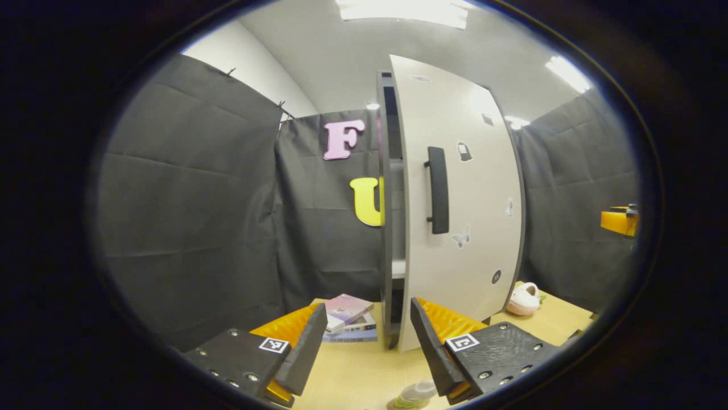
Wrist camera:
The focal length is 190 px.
From the camera, how far is the surface at <276, 251>, in cm? Round it. Answer in a sentence. The range from the camera to the surface at <276, 251> is 94 centimetres.
How far is the surface at <226, 150> from me, looking through this camera, in cm? Round it. Answer in a sentence. The camera's distance to the surface at <226, 150> comes out to 67 centimetres.
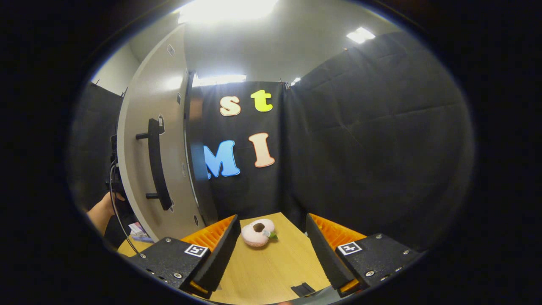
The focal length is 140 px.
From the camera, how far is the pink peach-shaped plush coaster at pixel <257, 232>, in cm? Round it. Answer in a sentence. The range from the camera to the pink peach-shaped plush coaster at pixel <257, 232> is 55 centimetres.
How far is the surface at <280, 134> from me, looking through this camera, in cm? Round it. Answer in a sentence. The camera's distance to the surface at <280, 134> comes out to 111 centimetres.
